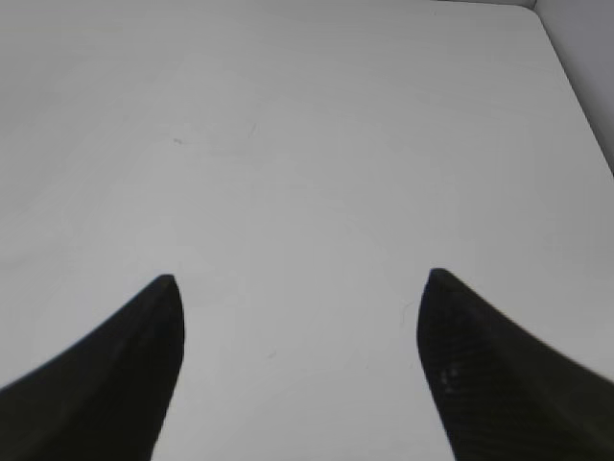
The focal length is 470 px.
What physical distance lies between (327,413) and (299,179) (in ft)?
0.654

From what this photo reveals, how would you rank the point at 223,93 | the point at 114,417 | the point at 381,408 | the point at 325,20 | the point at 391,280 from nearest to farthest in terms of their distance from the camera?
the point at 114,417, the point at 381,408, the point at 391,280, the point at 223,93, the point at 325,20

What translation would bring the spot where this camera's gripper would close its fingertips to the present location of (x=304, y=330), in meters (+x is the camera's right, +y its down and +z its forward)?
(-0.002, 0.059, 0.216)

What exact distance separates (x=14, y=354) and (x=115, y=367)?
301 millimetres

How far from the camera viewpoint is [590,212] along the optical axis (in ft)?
1.343

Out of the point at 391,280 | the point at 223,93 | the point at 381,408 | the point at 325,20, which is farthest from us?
the point at 325,20

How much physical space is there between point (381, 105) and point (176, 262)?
0.857 ft

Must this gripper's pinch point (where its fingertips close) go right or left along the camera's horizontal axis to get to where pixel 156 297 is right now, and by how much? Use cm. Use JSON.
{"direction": "left", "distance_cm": 3.2}

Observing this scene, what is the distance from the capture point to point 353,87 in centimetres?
50.1

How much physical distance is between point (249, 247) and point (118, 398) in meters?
0.297

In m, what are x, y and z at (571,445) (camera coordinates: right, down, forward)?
(0.033, 0.030, 0.060)

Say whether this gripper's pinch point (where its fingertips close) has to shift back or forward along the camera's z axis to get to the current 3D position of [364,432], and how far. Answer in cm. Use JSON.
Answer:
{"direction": "forward", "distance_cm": 17.7}

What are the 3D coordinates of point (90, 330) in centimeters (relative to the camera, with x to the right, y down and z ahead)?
(-15.3, 8.3, 33.3)

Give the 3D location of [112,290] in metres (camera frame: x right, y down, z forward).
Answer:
(-0.146, 0.057, 0.351)

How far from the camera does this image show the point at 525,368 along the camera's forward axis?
0.077 metres

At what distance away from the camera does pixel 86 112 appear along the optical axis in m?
0.465

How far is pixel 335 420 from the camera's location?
0.302m

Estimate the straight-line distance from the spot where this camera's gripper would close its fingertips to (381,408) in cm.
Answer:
21.8

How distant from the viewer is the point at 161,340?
0.102m

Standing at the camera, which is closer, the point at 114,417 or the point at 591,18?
the point at 114,417

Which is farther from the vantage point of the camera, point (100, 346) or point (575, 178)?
point (575, 178)

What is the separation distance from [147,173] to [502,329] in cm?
38.2

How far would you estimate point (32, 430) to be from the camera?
0.197ft

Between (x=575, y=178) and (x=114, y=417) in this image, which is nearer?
(x=114, y=417)

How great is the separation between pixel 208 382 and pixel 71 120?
11.66 inches

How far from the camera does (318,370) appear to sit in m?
0.321

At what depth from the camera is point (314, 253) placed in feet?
1.235
